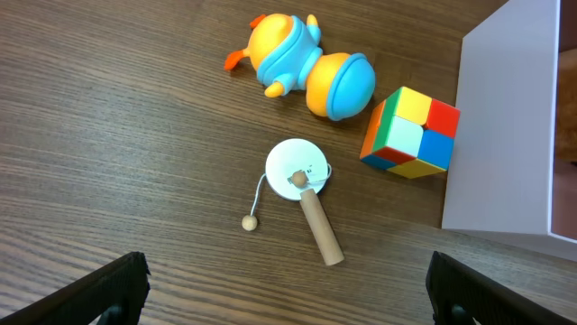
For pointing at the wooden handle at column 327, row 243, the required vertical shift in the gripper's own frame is down.
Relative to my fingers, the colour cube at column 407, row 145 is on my right.
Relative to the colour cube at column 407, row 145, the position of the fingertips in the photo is lower.
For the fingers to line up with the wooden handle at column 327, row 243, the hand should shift 2.9 cm to the right.
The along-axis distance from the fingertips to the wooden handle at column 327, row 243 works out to 10.0 cm.
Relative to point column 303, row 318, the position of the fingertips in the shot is higher.
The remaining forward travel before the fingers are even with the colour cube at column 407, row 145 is 12.1 cm.
